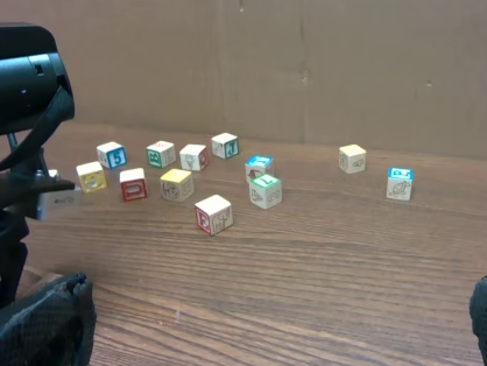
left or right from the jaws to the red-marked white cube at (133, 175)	left
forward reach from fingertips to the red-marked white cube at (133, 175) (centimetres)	36.2
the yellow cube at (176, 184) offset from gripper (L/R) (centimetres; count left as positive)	+14.8
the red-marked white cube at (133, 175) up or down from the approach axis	down
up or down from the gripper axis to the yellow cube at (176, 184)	down
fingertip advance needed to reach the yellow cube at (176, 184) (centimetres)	34.6
